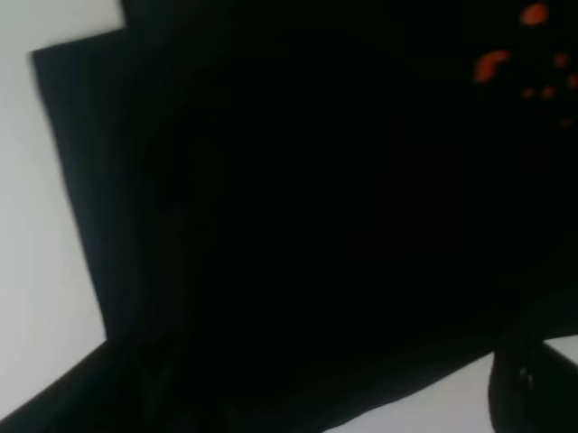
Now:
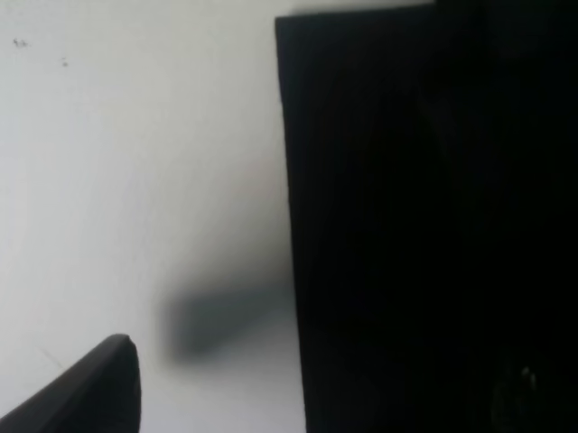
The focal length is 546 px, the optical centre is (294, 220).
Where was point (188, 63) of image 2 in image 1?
[23, 89]
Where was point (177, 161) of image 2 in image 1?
[28, 156]
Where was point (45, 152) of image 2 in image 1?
out of view
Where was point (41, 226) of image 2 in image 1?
out of view
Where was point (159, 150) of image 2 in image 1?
[14, 150]
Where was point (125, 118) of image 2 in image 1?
out of view
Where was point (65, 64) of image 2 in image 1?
out of view
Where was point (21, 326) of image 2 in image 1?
out of view
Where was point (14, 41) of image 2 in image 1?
out of view
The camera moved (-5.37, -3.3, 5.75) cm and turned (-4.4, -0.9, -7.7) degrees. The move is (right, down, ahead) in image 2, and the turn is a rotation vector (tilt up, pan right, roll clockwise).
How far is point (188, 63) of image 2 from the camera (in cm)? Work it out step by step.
Same point in image 1: (23, 89)
Lens distortion: small
With the camera's turn undone = (23, 89) rotated by (4.4, 0.9, 7.7) degrees = (50, 9)
Parallax in x = 50 - 188 = -138 px
Pixels from centre = 50 - 294 = -244 px
Depth = (focal length * move right - pixels from centre * move ahead) / parallax = (546 * (-5.37) - (-244) * 5.75) / (-138) = (-2932.02 - (-1403)) / (-138) = -1529.02 / (-138) = 11.1 cm
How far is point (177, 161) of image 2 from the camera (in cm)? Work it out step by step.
Same point in image 1: (28, 156)
Lens distortion: small
With the camera's turn undone = (28, 156) rotated by (4.4, 0.9, 7.7) degrees = (49, 79)
Parallax in x = 49 - 177 = -128 px
Pixels from centre = 49 - 294 = -245 px
Depth = (focal length * move right - pixels from centre * move ahead) / parallax = (546 * (-5.37) - (-245) * 5.75) / (-128) = (-2932.02 - (-1408.75)) / (-128) = -1523.27 / (-128) = 11.9 cm
